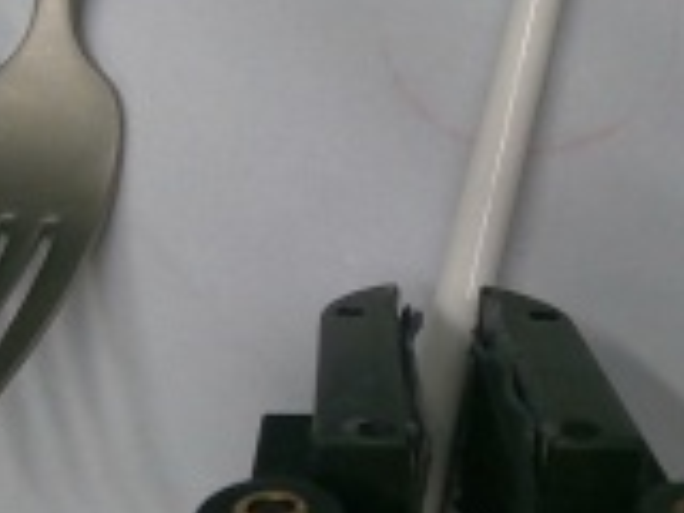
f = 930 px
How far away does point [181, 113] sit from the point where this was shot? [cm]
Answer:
12.2cm
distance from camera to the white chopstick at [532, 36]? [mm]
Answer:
119mm
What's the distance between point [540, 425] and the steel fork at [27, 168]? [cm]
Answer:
7.8cm
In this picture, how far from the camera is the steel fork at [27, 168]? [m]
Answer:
0.120m
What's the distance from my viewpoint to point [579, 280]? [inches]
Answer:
4.3in
